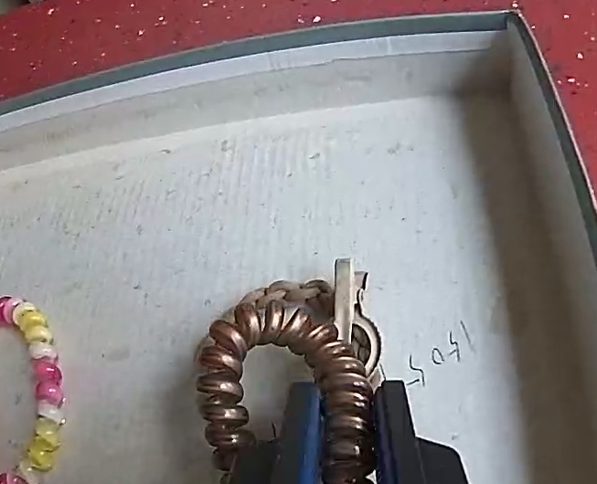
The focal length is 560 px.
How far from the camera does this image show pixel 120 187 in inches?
7.98

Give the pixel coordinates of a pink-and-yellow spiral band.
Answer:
(40, 368)

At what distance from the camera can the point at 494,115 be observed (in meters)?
0.179

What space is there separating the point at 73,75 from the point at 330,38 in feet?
0.509

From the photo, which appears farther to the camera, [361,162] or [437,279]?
[361,162]

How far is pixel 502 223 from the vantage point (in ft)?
0.516

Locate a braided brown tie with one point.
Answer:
(282, 295)

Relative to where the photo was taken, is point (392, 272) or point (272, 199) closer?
point (392, 272)

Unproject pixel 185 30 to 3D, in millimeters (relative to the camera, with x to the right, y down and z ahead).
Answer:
(-57, -104, 259)

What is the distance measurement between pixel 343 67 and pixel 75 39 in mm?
181

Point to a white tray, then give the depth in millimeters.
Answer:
(209, 48), 183 millimeters

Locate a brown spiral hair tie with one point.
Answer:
(342, 441)

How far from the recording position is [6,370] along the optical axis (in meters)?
0.170

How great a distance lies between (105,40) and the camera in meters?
0.274

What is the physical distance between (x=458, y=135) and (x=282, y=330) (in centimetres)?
9.0

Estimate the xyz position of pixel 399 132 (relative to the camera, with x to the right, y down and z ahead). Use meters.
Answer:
(0.034, -0.037, 0.185)

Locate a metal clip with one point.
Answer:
(346,286)

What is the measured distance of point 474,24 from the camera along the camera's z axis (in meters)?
0.165

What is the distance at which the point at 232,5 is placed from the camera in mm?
262

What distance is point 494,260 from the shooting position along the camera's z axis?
0.498ft

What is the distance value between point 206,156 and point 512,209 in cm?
10.7

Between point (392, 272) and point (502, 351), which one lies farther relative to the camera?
point (392, 272)
